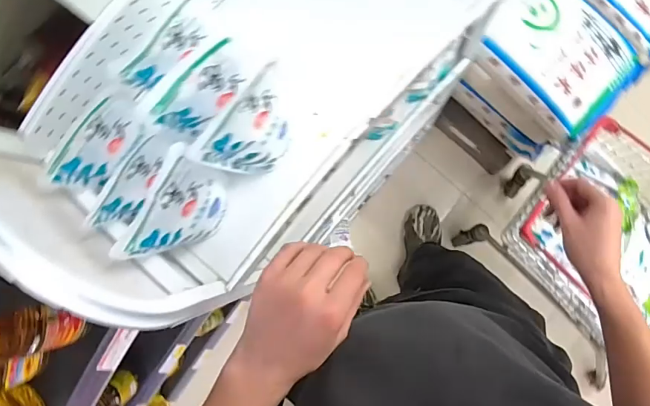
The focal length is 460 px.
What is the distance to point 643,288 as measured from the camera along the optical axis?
0.89 m

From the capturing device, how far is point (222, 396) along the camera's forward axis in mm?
376

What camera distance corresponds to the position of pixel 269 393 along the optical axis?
37.2 cm

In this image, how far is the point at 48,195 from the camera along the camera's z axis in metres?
0.44

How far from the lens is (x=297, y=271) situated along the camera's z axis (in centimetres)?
39.0

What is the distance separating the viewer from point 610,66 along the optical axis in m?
0.98

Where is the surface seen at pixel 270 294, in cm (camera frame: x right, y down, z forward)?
(-4.7, 7.7, 38.6)

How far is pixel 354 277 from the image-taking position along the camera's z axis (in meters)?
0.40

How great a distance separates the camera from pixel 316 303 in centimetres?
36.9

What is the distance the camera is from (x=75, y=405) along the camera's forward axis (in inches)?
23.99
